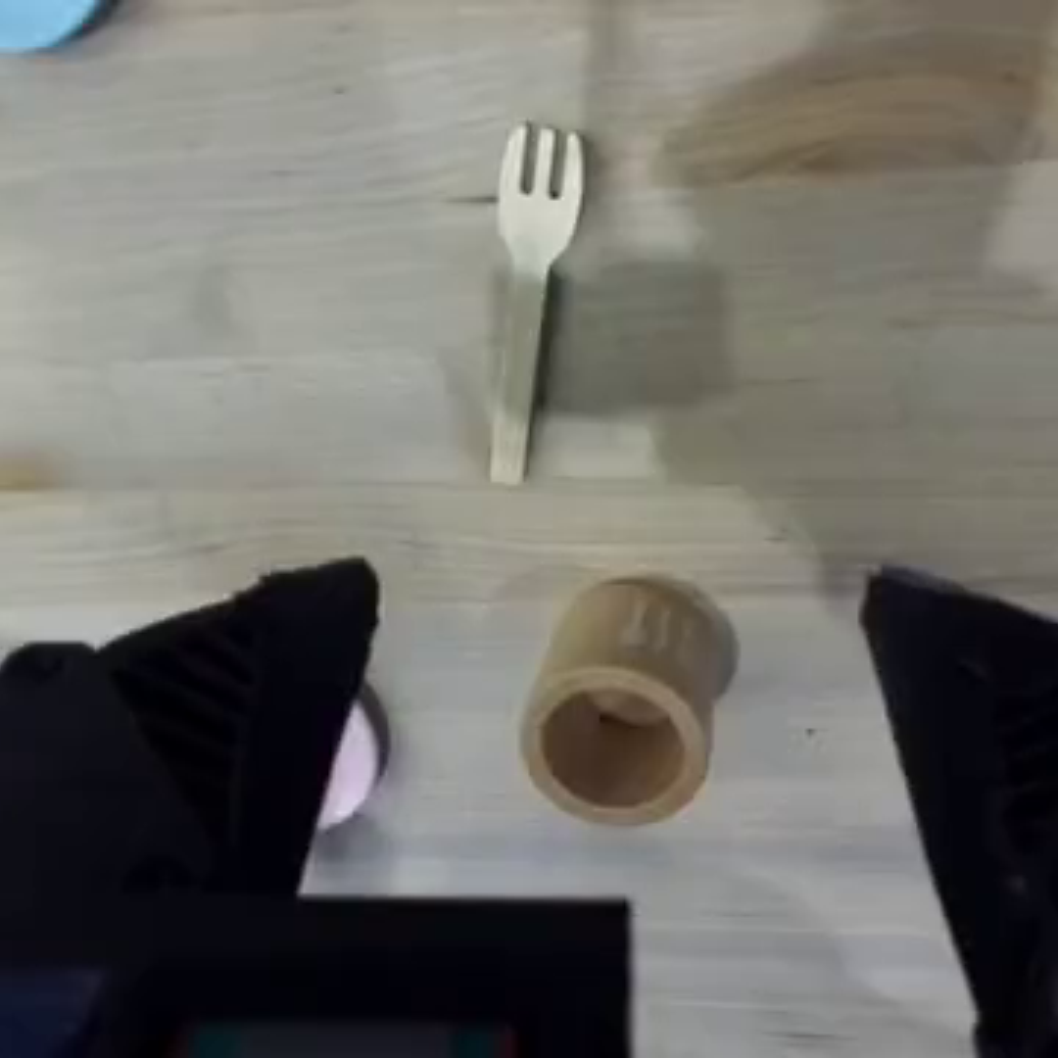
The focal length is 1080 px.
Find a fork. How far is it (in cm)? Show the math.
Pixel: (545, 160)
Opposite edges: (498, 483), (549, 128)
Size in the image = √((549 - 498)² + (483 - 128)²) = 359 px
True size ≈ 11.2 cm
Depth = focal length · true size / size in the image = 1080 · 11.2 / 359 = 33.7 cm
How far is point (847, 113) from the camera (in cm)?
30.3
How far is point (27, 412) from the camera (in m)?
0.375
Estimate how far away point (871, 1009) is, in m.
0.430
